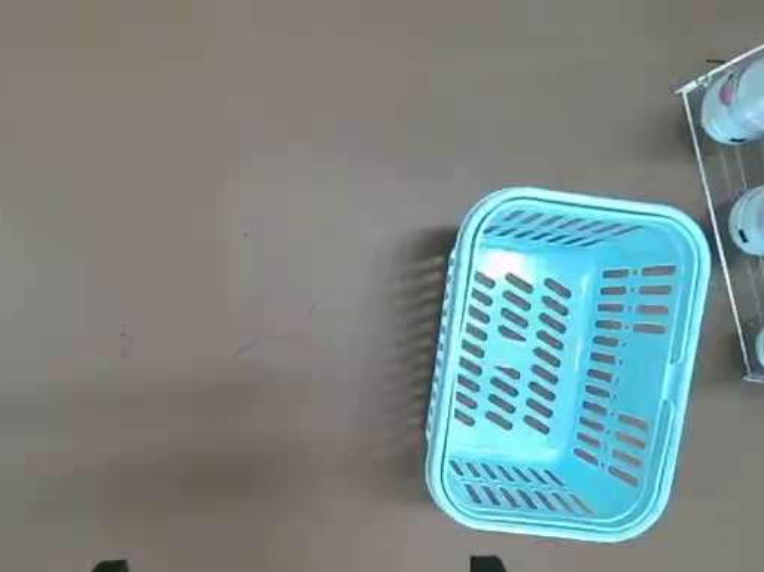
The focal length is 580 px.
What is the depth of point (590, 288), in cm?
59.0
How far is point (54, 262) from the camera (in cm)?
58.3
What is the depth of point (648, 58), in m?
0.579
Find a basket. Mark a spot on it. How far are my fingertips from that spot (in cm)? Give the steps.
Where the fingertips would meet: pixel (305, 562), depth ≈ 15.6 cm
Basket: pixel (560, 379), depth ≈ 60.4 cm
Forward = object depth − fingertip depth = 60.4 − 15.6 = 44.8 cm
Right of the fingertips ≈ 24.3 cm
Down from the fingertips ≈ -3.5 cm
Distance = √(forward² + right² + down²) = √(44.8² + 24.3² + (-3.5)²) = 51.1 cm
